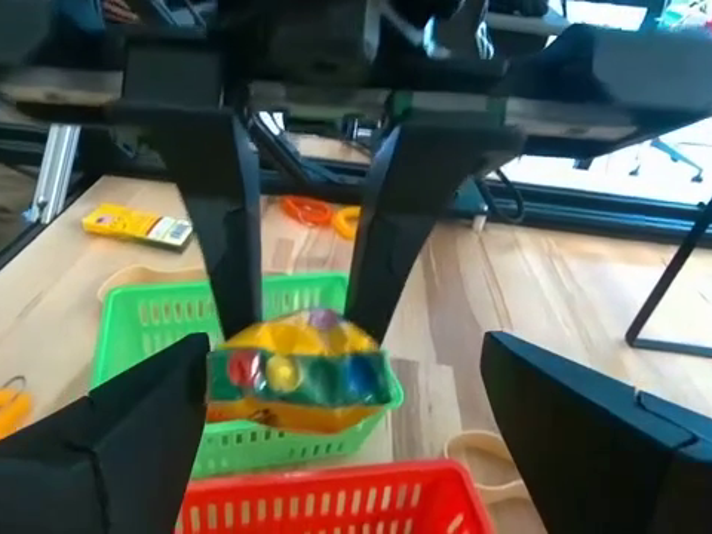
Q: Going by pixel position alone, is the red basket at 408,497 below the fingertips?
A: yes
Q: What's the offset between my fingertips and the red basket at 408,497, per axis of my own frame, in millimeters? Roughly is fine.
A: right: 33; down: 119; forward: 71
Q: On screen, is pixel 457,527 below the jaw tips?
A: yes
